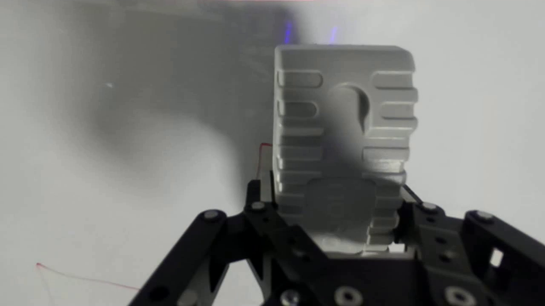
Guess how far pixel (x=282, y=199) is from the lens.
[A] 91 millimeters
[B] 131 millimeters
B
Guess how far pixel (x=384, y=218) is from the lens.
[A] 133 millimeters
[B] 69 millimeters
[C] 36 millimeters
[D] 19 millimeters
A
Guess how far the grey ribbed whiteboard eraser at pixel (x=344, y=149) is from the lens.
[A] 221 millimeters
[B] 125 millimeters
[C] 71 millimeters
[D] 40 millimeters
B
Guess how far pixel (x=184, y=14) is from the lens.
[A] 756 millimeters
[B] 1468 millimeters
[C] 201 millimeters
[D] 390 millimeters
C
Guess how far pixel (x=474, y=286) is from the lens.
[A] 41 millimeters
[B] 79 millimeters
B
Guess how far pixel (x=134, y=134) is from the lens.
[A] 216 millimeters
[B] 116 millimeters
A
